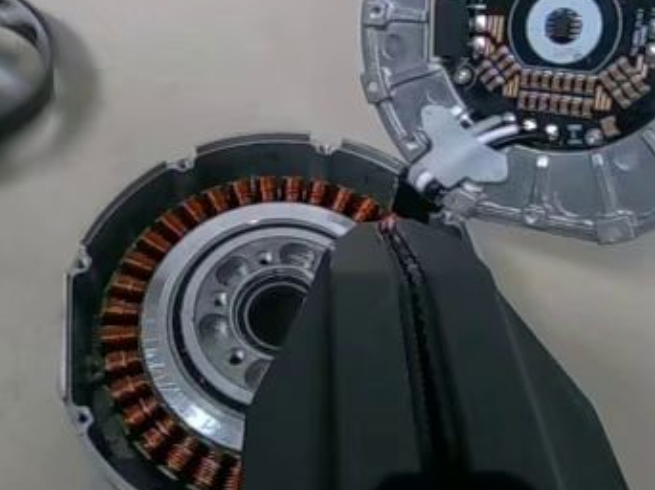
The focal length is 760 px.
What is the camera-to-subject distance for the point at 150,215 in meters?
0.176

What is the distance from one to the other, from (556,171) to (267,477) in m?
0.119

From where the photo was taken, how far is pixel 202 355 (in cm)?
15.8

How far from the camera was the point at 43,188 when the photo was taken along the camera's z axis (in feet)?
0.654

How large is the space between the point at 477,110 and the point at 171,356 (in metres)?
0.086

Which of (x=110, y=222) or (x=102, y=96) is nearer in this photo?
(x=110, y=222)

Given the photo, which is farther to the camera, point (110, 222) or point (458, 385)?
point (110, 222)

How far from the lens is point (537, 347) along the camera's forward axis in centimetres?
7.4

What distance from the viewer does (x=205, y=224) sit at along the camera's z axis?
174mm

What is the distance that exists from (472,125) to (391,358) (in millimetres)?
112

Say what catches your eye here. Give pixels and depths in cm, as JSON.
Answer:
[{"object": "motor housing", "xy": [173, 334], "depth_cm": 16.1}, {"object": "lid", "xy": [594, 16], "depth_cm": 15.6}]

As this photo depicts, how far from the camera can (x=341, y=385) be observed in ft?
0.213

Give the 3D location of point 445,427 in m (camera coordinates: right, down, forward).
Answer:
(0.010, 0.015, 0.065)

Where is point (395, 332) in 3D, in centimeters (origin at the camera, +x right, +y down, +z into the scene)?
(0.6, 0.8, 7.0)

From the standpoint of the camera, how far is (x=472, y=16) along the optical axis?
16.8 cm

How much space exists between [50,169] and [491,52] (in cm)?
11.9

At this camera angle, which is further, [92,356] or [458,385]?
[92,356]

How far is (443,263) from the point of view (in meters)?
0.081
